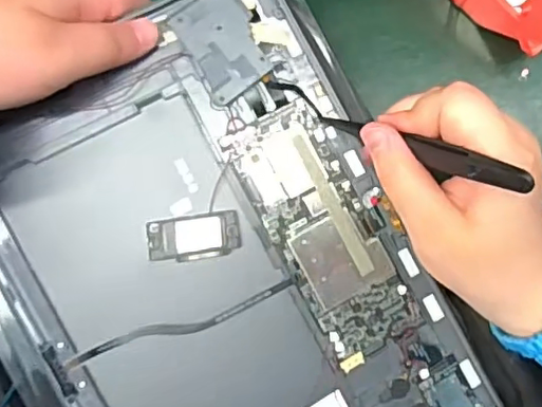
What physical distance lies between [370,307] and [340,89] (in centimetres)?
10.6

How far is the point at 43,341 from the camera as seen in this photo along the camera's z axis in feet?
0.979

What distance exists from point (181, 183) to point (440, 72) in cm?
16.1

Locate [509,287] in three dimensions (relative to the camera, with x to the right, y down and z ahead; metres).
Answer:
(0.099, 0.035, 0.249)

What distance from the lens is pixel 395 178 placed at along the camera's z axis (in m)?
0.254

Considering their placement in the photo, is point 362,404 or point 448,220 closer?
point 448,220

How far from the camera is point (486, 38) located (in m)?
0.340

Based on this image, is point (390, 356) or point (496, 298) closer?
point (496, 298)

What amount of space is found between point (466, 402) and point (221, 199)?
0.154m

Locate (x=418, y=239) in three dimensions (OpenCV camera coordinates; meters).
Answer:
(0.064, 0.015, 0.259)

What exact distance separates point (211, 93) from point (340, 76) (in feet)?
0.202

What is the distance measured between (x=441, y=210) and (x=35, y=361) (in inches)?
7.30

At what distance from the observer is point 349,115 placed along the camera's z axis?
0.972 ft

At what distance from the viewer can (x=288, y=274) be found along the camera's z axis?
301 mm

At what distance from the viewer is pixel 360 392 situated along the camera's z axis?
0.993 feet

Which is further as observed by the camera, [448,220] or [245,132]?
[245,132]

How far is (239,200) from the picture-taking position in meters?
0.300

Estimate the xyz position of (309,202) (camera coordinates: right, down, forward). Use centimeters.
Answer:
(2.0, -0.1, 29.9)

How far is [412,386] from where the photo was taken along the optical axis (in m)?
0.302

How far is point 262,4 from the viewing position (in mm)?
296

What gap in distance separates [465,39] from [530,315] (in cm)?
16.8
